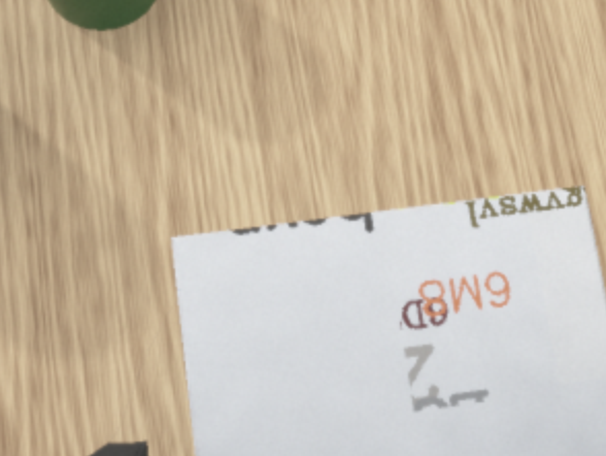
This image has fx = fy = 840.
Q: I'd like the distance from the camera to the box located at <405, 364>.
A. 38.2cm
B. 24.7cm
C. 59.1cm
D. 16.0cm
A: D.
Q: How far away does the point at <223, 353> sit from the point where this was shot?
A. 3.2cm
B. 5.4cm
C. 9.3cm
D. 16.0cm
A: D.
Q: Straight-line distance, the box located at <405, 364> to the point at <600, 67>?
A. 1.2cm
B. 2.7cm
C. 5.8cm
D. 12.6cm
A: D.
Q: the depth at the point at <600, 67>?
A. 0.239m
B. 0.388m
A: A.
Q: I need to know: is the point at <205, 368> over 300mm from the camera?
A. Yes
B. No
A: B.
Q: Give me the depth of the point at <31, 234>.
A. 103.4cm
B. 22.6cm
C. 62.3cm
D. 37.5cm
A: B.
